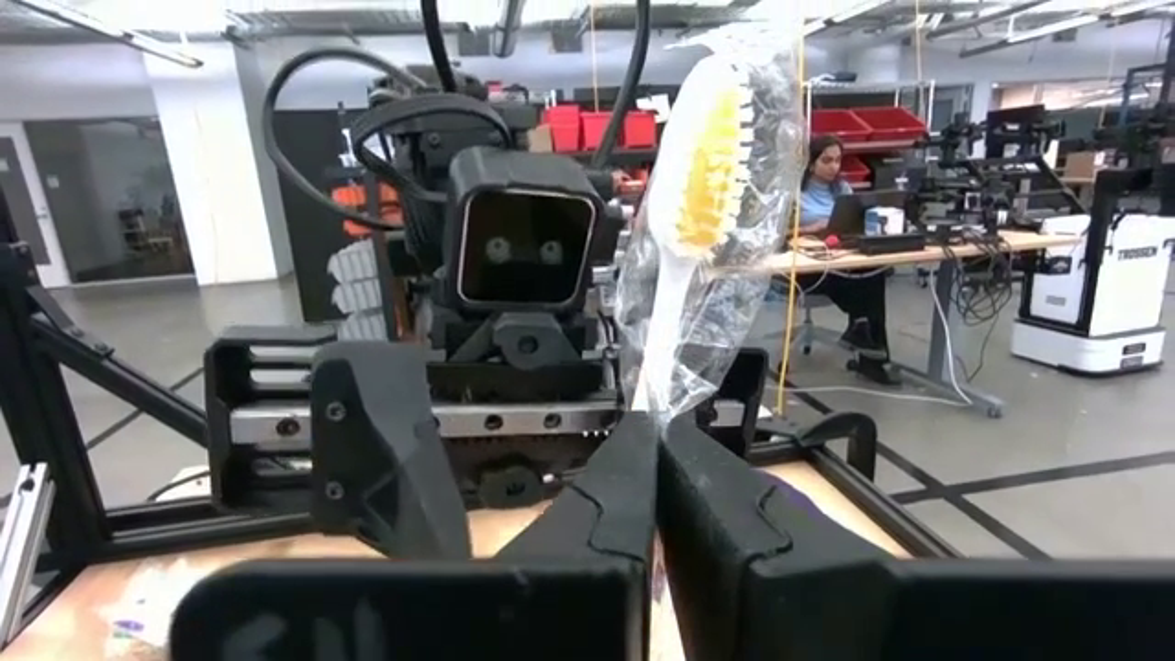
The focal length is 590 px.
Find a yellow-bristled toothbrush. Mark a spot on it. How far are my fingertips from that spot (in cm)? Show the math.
Where the fingertips would meet: at (647, 433), depth ≈ 10.9 cm
Yellow-bristled toothbrush: at (704, 155), depth ≈ 9.6 cm
Ahead = object depth - fingertip depth = 9.6 - 10.9 = -1.3 cm
Right of the fingertips ≈ 0.8 cm
Down from the fingertips ≈ -4.7 cm
Straight-line distance = √(ahead² + right² + down²) = √((-1.3)² + 0.8² + (-4.7)²) = 4.9 cm
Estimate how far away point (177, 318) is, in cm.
434.6
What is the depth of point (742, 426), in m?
0.224
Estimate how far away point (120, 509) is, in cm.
57.7
